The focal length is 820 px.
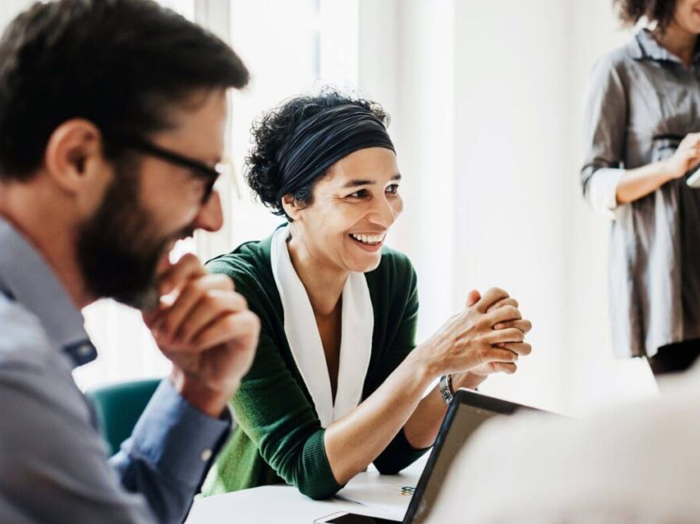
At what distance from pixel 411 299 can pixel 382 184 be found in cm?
30

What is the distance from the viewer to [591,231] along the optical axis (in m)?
3.64

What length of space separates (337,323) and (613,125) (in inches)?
40.3

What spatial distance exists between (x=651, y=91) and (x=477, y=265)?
1309 millimetres

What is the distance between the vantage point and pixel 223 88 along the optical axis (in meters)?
0.88

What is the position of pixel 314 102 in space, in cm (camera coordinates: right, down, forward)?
(-8, -35, 181)

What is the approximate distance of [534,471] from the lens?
12.5 inches

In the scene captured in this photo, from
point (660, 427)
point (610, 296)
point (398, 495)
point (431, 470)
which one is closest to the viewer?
point (660, 427)

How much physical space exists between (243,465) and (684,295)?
1.31 m

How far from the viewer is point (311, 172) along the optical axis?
179 cm

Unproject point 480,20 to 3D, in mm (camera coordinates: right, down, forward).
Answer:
(534, -990, 3359)

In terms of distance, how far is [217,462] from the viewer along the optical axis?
1.66 metres

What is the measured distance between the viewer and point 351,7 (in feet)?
11.0

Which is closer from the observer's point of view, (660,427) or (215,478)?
(660,427)

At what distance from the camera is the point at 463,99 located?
332 centimetres

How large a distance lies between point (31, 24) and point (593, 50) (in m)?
3.22

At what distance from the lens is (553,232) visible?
12.2 feet

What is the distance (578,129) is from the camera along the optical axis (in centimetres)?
371

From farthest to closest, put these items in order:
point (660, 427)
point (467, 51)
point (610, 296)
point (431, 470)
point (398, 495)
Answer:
point (467, 51)
point (610, 296)
point (398, 495)
point (431, 470)
point (660, 427)

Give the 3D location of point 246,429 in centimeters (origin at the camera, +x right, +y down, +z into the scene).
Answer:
(-19, 30, 149)

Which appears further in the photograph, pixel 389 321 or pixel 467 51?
pixel 467 51

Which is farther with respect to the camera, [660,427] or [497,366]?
[497,366]

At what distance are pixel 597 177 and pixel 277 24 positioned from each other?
4.82 ft
